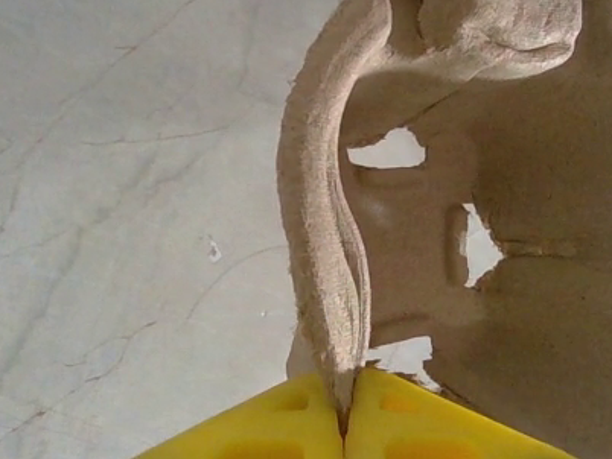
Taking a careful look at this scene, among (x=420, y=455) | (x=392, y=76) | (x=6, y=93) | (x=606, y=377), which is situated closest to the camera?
(x=420, y=455)

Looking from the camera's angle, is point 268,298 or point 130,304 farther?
point 268,298

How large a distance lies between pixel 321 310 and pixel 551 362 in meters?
0.08

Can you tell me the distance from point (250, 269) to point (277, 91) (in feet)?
0.27

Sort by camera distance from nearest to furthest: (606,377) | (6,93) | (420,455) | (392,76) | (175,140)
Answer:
(420,455) → (392,76) → (606,377) → (6,93) → (175,140)

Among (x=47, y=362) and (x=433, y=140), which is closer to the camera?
(x=433, y=140)

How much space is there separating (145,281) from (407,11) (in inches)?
7.21

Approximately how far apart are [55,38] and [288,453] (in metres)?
0.22

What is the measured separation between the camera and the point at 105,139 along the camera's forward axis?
0.24 meters

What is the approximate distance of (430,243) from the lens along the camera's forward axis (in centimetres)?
14.4

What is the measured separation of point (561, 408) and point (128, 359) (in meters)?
0.17

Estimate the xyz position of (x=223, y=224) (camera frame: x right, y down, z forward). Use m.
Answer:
(-0.036, -0.003, 0.263)

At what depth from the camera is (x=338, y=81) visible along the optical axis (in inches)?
3.19

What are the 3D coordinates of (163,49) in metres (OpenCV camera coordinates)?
(-0.061, -0.078, 0.254)

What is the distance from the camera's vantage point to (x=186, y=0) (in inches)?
10.15

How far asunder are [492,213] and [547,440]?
0.05 m

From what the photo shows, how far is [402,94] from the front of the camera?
0.380ft

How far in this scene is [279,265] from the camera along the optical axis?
272 mm

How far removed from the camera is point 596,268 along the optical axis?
132mm

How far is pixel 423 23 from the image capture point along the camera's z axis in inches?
3.83

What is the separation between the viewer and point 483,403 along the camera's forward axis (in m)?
0.14

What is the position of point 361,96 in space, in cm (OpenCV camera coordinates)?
(1.1, -2.6, 11.3)

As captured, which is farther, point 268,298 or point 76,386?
point 268,298
